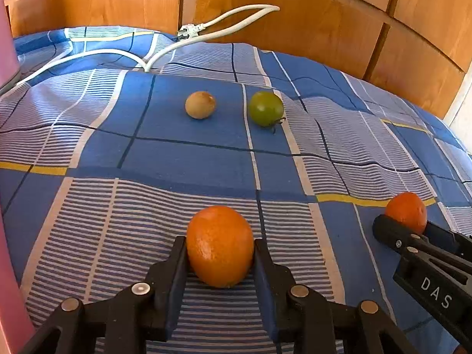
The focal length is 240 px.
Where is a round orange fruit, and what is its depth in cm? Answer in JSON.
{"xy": [219, 236], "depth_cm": 10.1}
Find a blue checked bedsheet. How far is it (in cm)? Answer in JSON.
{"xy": [106, 170], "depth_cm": 14.9}
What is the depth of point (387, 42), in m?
0.333
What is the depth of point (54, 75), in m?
0.241
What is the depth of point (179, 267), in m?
0.094
